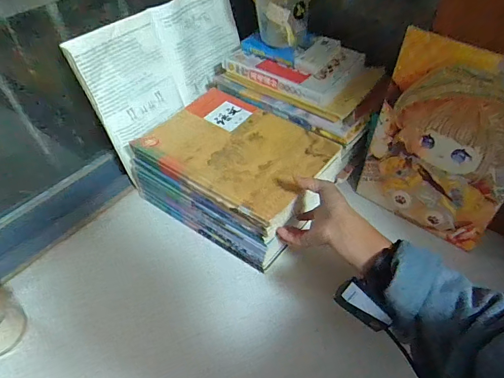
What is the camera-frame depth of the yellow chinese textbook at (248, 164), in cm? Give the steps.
Edge pixels: (129, 143), (274, 235)
True size across the view: about 29.5 cm
Size in the image = sqrt((274 - 129)^2 + (235 - 143)^2) = 172 px
Focal length: about 370 px
Distance from the camera = focal length * true size / size in the image = 370 * 29.5 / 172 = 63.5 cm
